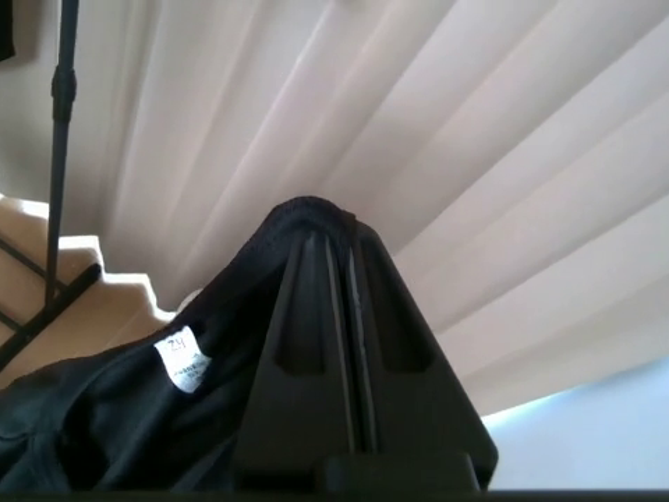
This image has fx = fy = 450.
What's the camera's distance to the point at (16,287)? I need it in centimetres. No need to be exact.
roughly 118 centimetres
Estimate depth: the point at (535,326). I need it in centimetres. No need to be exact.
roughly 82 centimetres
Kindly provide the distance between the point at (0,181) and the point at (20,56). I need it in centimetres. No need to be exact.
roughly 46 centimetres
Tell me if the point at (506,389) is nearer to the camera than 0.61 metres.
nope
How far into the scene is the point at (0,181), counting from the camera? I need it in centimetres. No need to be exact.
roughly 120 centimetres
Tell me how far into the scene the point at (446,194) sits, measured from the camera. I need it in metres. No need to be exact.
roughly 0.72 metres
